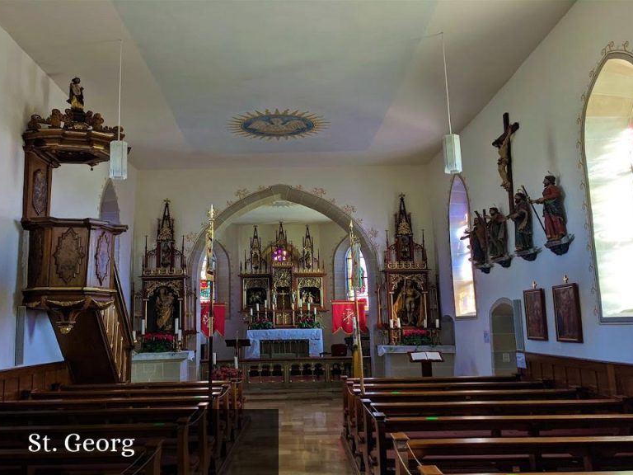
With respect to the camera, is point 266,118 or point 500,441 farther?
point 266,118

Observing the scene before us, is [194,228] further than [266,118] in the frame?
Yes

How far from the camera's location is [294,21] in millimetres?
7281

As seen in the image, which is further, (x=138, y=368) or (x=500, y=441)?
(x=138, y=368)

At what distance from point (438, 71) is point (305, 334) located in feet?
35.1

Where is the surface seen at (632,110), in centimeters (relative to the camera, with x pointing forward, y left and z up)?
(688, -381, 153)

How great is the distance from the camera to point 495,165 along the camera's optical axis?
10.0m

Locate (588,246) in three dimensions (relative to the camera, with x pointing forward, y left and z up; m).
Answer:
(7.03, -3.35, -0.12)

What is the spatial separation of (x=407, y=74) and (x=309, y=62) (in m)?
1.64

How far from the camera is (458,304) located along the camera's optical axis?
12544 millimetres

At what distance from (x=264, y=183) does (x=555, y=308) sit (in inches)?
312

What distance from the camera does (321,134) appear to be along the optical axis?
38.6 ft

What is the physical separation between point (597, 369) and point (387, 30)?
5.03 meters

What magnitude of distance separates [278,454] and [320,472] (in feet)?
3.44

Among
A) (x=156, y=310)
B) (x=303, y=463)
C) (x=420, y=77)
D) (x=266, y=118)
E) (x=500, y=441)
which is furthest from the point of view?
(x=156, y=310)

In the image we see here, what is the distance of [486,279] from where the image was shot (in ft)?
35.3

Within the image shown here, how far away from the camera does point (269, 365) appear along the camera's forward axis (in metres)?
14.7

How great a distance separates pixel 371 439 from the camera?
5.73 meters

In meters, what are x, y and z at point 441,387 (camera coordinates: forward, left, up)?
(7.57, -1.66, -2.00)

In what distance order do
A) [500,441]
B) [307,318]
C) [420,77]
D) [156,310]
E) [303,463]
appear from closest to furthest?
1. [500,441]
2. [303,463]
3. [420,77]
4. [156,310]
5. [307,318]

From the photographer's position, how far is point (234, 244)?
21.4 metres

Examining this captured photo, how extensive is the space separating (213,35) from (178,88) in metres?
1.93

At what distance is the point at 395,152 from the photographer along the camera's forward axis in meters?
13.1
